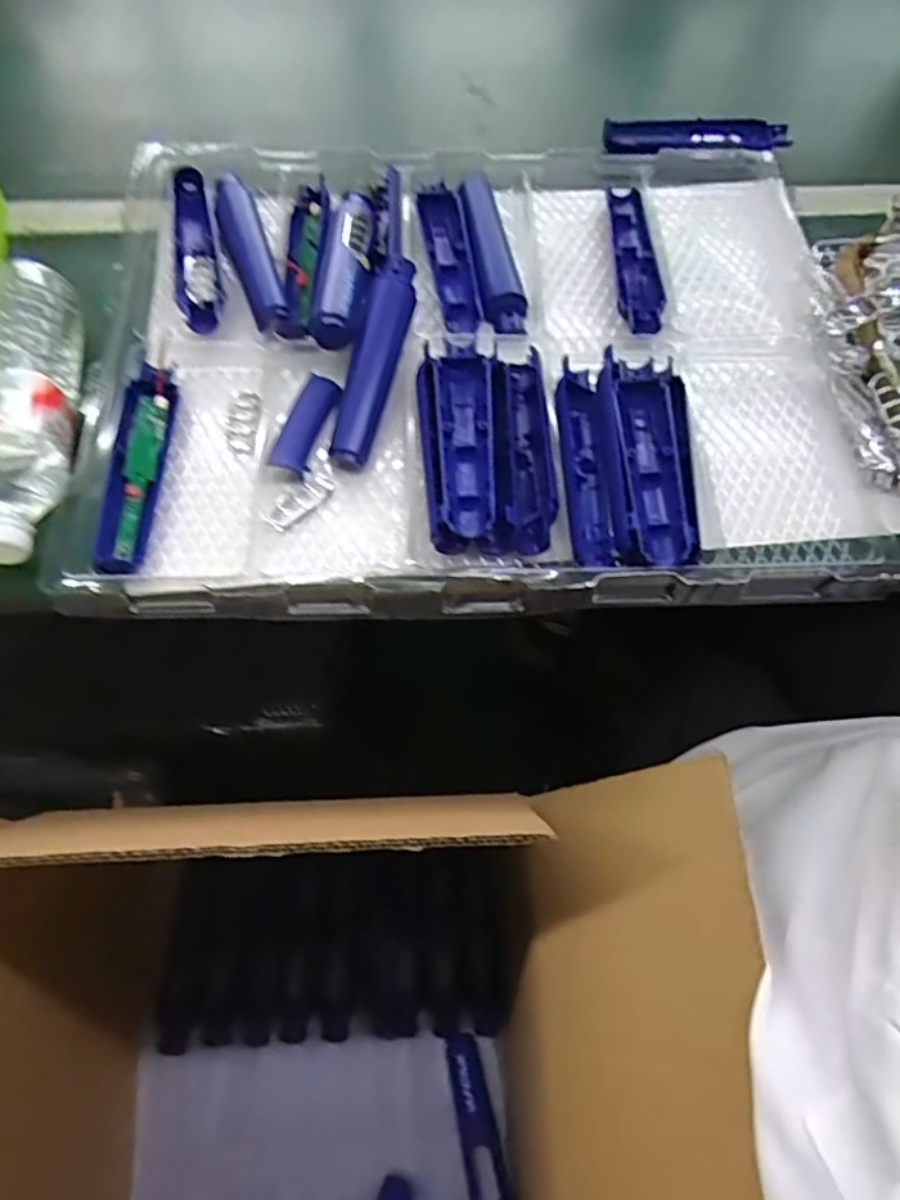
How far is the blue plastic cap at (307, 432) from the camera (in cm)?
53.3
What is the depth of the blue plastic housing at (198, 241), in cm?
59.8
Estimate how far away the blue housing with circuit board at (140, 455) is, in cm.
51.2
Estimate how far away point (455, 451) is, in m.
0.50
